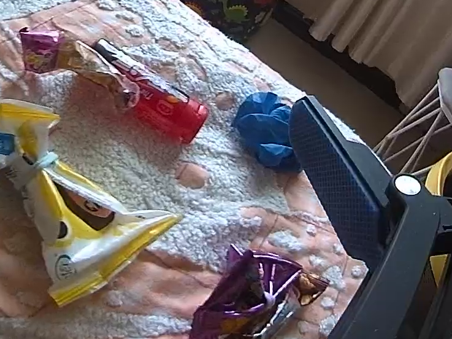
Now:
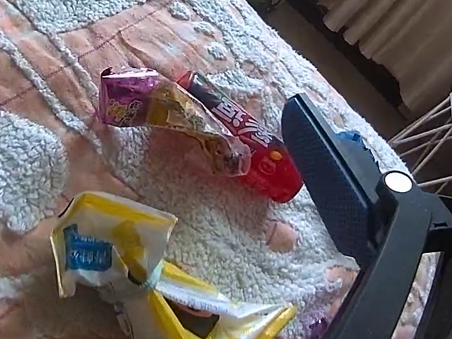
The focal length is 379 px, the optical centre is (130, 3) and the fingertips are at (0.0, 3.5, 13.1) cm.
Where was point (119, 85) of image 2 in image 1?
[33, 38]
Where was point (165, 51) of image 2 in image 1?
[87, 30]
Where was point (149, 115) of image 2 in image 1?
[58, 61]
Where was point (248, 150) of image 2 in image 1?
[144, 92]
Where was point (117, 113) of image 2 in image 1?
[35, 61]
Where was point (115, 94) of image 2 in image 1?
[31, 46]
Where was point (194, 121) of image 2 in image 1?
[90, 64]
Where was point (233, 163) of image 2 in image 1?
[125, 98]
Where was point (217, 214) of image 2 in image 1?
[125, 147]
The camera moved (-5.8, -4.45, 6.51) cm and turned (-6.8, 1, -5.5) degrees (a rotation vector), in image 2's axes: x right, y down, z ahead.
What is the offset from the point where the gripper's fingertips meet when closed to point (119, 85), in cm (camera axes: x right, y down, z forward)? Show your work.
Match in image 1: (33, 38)
Lens distortion: small
With the camera's turn undone = (33, 38) rotated by (6.8, -1, 5.5) degrees = (25, -17)
Disparity in y = -17 − 85 = -102 px
Pixels from centre = -17 − 3 = -20 px
Depth = (focal length × move down − pixels from centre × move ahead) / disparity = (379 × (-4.45) − (-20) × 6.51) / (-102) = (-1686.55 − (-130.2)) / (-102) = -1556.35 / (-102) = 15.3 cm
Right of the camera = (x − centre x) × depth / focal length = (119 − 130) × 15.3 / 379 = -0.4 cm
Down from the camera = (y − centre y) × depth / focal length = (85 − 3) × 15.3 / 379 = 3.3 cm
Offset = (right, down, depth) − fingertips = (-0.4, 3.3, 15.3) − (0.0, 3.5, 13.1) = (-0.4, -0.2, 2.2) cm
Between the fingers? no
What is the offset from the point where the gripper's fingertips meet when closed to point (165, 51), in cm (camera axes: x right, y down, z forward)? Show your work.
Match in image 1: (87, 30)
Lens distortion: small
With the camera's turn undone = (87, 30) rotated by (6.8, -1, 5.5) degrees = (80, -20)
Disparity in x = 80 − 165 = -85 px
Pixels from centre = 80 − 130 = -50 px
Depth = (focal length × move right − pixels from centre × move ahead) / disparity = (379 × (-5.8) − (-50) × 6.51) / (-85) = (-2198.2 − (-325.5)) / (-85) = -1872.7 / (-85) = 22.0 cm
Right of the camera = (x − centre x) × depth / focal length = (165 − 130) × 22.0 / 379 = 2.0 cm
Down from the camera = (y − centre y) × depth / focal length = (51 − 3) × 22.0 / 379 = 2.8 cm
Offset = (right, down, depth) − fingertips = (2.0, 2.8, 22.0) − (0.0, 3.5, 13.1) = (2.0, -0.7, 8.9) cm
Between the fingers? no
